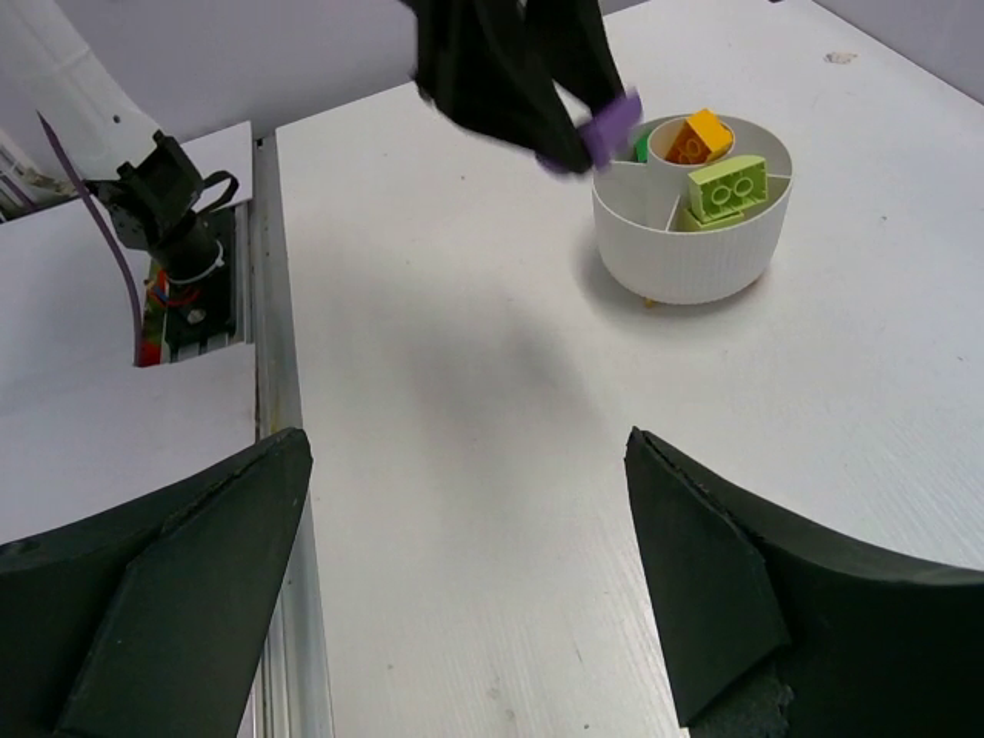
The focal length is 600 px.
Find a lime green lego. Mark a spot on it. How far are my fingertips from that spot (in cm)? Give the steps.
Where the fingertips would meet: at (466, 445), depth ≈ 14.9 cm
Lime green lego: at (729, 185), depth ≈ 41.4 cm
Forward = object depth − fingertip depth = 41.4 − 14.9 = 26.5 cm
Right of the fingertips ≈ 17.0 cm
Down from the fingertips ≈ -15.0 cm
Straight-line distance = √(forward² + right² + down²) = √(26.5² + 17.0² + (-15.0)²) = 34.9 cm
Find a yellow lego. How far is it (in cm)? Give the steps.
Position in the image: (704, 139)
Edge pixels: (681, 131), (723, 154)
Size in the image = √((723 − 681)² + (154 − 131)²) = 48 px
Real size ≈ 3.4 cm
Depth = focal length × real size ÷ size in the image = 600 × 3.4 ÷ 48 = 42.5 cm
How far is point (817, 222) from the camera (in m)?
0.526
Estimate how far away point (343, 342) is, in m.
0.557
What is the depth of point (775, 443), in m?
0.416
